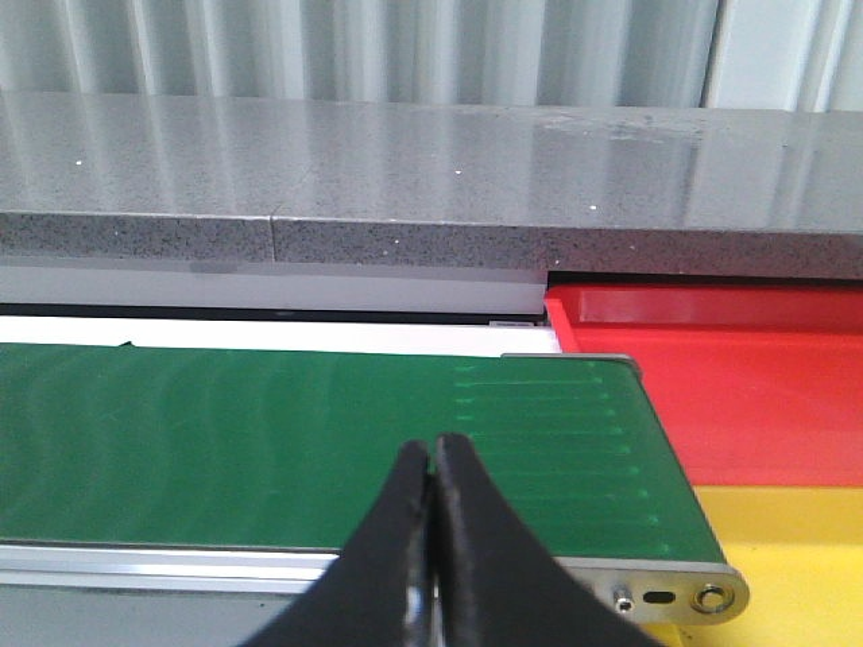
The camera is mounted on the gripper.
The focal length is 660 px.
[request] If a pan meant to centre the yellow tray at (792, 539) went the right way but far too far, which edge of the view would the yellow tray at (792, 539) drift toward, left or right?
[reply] left
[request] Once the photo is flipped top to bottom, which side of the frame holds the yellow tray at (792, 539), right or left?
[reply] right
